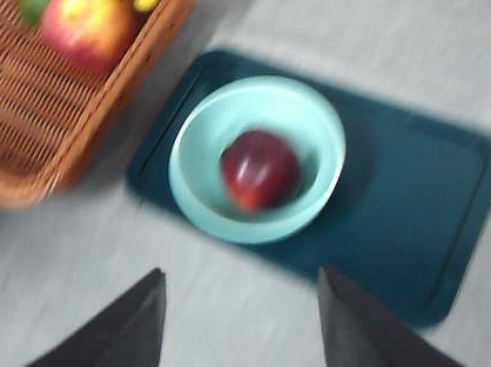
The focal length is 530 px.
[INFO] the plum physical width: 5 cm
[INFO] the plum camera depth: 36 cm
